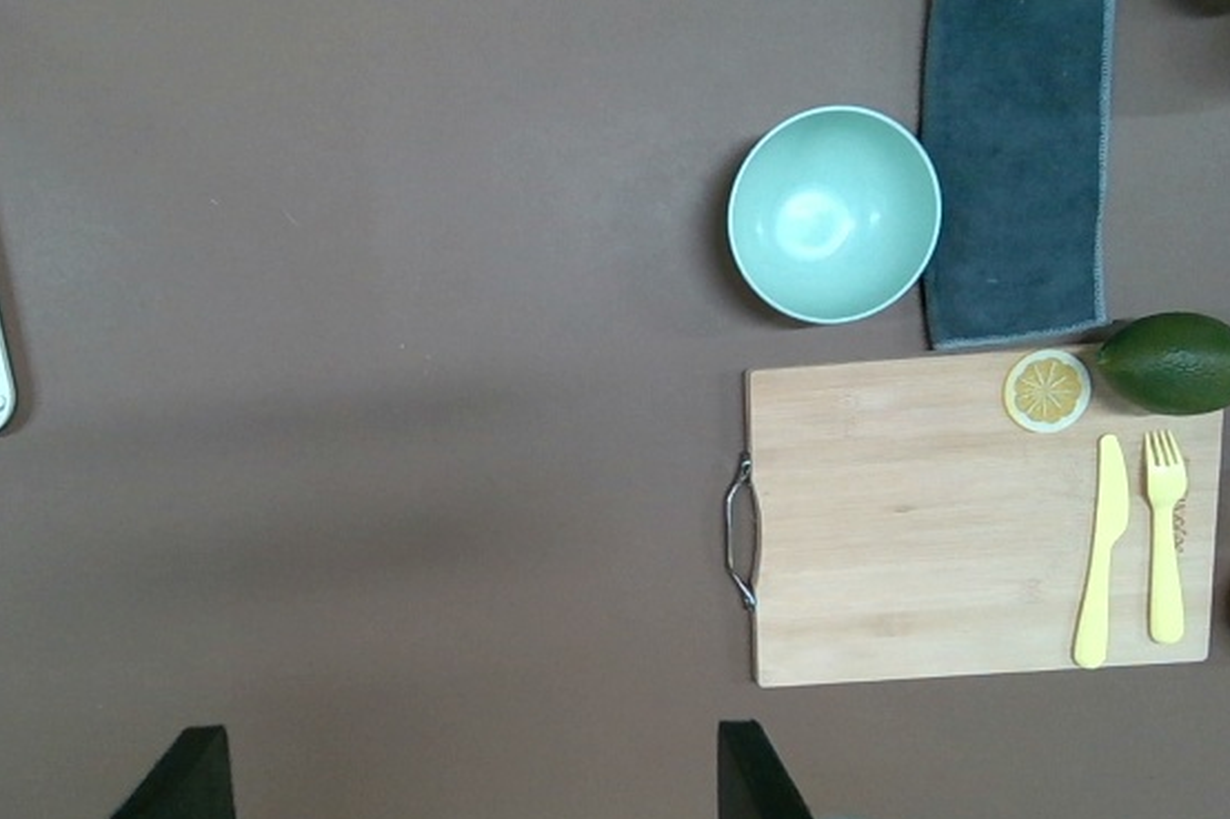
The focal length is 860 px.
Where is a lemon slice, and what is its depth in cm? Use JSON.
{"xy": [1049, 385], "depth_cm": 58.6}
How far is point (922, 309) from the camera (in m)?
0.594
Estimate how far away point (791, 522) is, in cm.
60.9
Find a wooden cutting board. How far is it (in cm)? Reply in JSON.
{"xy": [924, 524], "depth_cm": 60.8}
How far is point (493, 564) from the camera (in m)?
0.629
